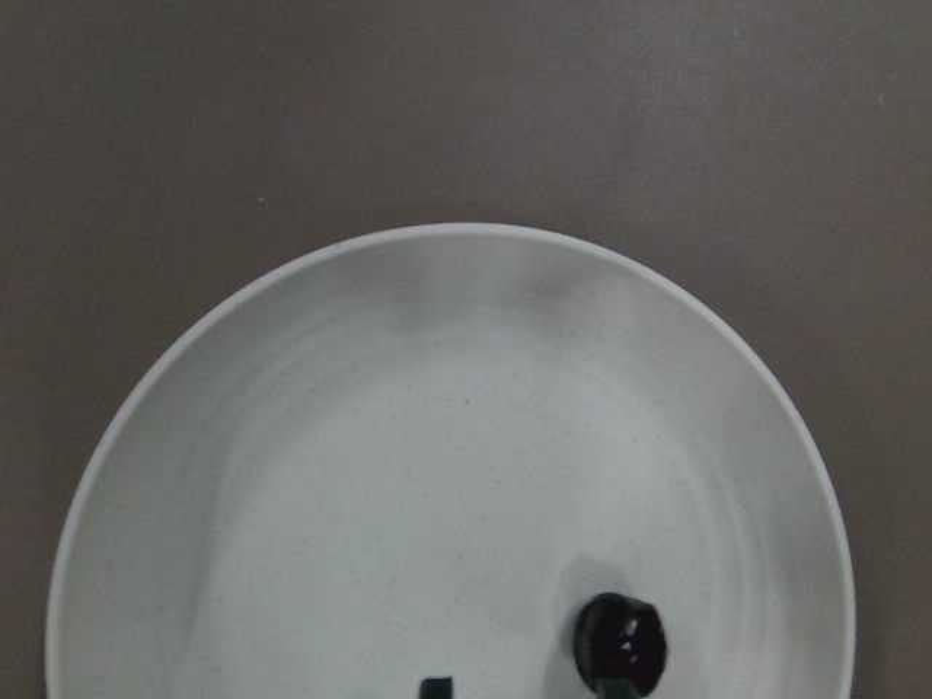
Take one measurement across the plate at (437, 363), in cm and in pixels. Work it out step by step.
Actual span ≈ 18.1 cm
Opposite edges: (91, 461), (822, 461)
Span in pixels = 822 - 91 = 731 px
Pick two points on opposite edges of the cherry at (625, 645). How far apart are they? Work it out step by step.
Actual span ≈ 2.4 cm
Opposite edges: (573, 645), (666, 645)
Span in pixels = 666 - 573 = 93 px
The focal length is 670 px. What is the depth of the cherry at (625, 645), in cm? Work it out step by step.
Distance = focal length × actual span / span in pixels = 670 × 2.4 / 93 = 17.3 cm
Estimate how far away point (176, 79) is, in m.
0.196
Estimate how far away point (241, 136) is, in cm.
19.7
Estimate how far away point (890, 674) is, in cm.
20.0
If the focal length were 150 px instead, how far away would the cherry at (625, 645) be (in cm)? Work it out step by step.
Distance = focal length × actual span / span in pixels = 150 × 2.4 / 93 = 3.9 cm
